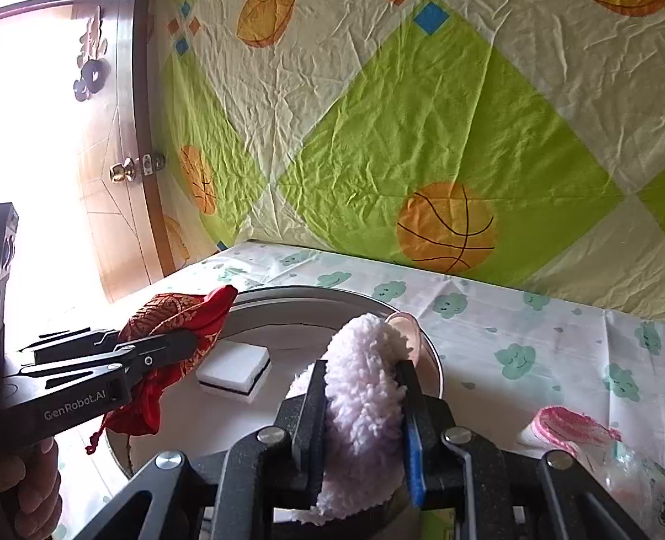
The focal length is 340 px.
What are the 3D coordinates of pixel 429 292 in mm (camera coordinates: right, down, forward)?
(136, 32, 464)

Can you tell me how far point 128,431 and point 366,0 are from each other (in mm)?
540

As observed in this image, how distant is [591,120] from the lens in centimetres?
27.7

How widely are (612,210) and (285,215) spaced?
0.531 meters

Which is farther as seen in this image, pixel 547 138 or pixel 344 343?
pixel 547 138

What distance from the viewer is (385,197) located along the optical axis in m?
0.484

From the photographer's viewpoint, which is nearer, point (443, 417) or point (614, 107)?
point (443, 417)

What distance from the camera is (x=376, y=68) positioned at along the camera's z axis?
404 mm

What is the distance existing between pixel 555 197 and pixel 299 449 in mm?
413

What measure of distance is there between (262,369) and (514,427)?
0.237 m

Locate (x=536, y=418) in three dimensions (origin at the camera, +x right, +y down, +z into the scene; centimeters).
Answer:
(13.5, 9.9, 18.1)

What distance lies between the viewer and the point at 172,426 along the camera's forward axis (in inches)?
10.18

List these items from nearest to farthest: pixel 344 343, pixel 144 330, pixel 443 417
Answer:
pixel 443 417 → pixel 344 343 → pixel 144 330

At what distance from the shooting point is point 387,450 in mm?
86

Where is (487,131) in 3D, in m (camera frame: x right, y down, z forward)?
(0.186, -0.173, 0.360)

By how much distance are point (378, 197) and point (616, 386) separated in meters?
0.401

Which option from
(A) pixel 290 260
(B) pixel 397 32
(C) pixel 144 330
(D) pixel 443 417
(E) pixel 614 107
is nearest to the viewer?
(D) pixel 443 417

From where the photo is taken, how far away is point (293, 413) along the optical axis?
0.092 metres

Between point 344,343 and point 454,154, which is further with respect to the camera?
point 454,154

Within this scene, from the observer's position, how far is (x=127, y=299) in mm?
521

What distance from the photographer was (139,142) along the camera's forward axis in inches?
28.66

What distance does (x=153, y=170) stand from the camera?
0.780 metres

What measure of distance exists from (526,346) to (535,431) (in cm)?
17.5
